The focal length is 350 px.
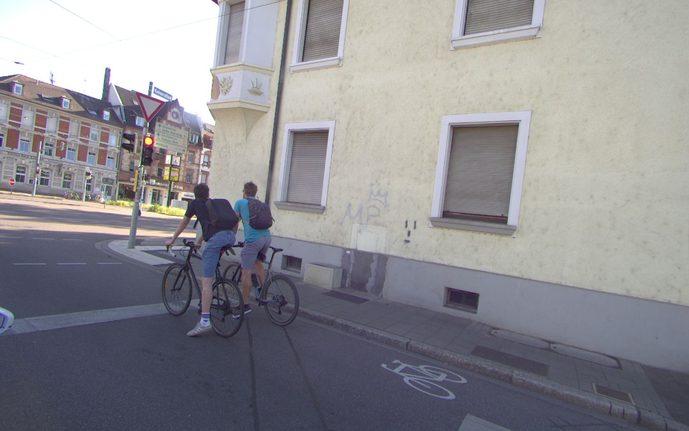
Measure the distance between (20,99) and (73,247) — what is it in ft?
165

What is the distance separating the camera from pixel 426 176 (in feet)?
22.8

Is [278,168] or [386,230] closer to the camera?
[386,230]

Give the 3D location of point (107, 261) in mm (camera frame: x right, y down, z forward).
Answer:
(-5430, 798, 8063)

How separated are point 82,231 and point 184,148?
536 centimetres

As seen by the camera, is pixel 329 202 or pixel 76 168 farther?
pixel 76 168

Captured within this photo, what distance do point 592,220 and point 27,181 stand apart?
6024 centimetres

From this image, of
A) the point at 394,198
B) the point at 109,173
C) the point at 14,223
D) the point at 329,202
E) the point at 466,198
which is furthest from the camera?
the point at 109,173

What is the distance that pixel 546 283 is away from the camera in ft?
19.0

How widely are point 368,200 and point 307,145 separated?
7.49 ft

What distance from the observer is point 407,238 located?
7.08 metres

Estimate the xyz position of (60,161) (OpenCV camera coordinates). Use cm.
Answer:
(-3873, -836, 4798)

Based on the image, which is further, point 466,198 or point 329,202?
point 329,202

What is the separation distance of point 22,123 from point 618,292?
200 ft

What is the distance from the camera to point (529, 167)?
6.01 meters

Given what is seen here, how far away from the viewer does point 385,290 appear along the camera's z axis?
7170mm

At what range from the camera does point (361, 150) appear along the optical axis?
7.71 meters

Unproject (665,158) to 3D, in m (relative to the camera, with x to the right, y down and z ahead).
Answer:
(4.64, -0.92, 5.14)

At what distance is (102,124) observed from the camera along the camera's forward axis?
51.8 meters

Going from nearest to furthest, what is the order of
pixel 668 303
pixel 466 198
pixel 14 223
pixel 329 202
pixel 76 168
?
pixel 668 303 → pixel 466 198 → pixel 329 202 → pixel 14 223 → pixel 76 168

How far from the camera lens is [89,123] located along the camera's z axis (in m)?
50.7

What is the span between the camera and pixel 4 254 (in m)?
7.27

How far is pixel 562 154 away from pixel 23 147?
60187mm
